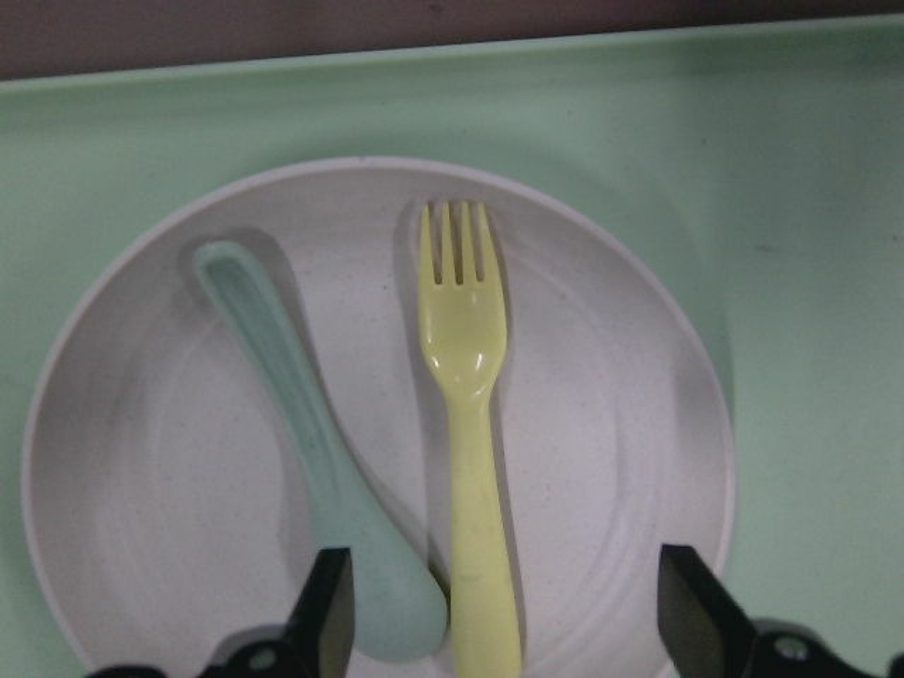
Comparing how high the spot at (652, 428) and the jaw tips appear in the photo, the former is higher.
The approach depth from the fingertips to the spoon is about 2.0in.
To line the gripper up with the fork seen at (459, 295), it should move 0.4in left and 2.7in up.
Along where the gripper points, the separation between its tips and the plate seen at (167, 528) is 1.8in.
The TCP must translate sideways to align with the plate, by 4.1in left.
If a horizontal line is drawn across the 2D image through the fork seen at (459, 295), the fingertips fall below it.
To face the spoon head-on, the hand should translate 1.2in left and 1.3in down.
